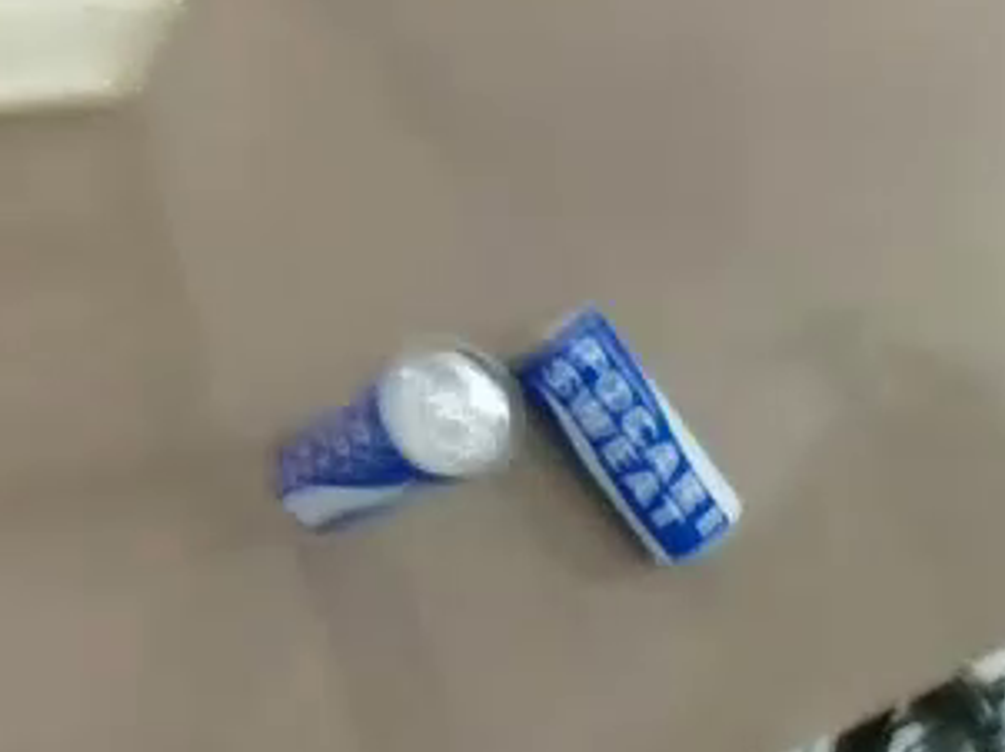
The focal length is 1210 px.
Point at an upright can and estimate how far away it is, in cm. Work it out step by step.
Position in the image: (401, 427)
Edge pixels: (374, 383), (413, 489)
Size in the image = √((413 − 374)² + (489 − 383)²) = 113 px
Real size ≈ 4.1 cm
Depth = focal length × real size / size in the image = 1210 × 4.1 / 113 = 43.9 cm
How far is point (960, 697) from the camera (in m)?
0.909
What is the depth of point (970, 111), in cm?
86.7
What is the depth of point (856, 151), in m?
0.782
